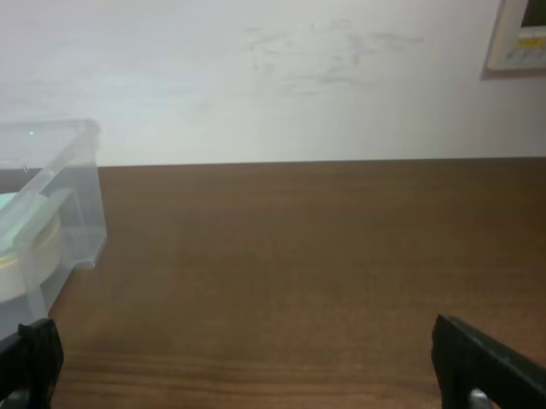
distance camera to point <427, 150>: 61.9 cm
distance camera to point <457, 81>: 56.6 cm
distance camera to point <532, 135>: 61.1 cm
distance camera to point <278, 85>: 56.2 cm
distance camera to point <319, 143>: 60.9 cm
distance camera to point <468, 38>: 53.8 cm
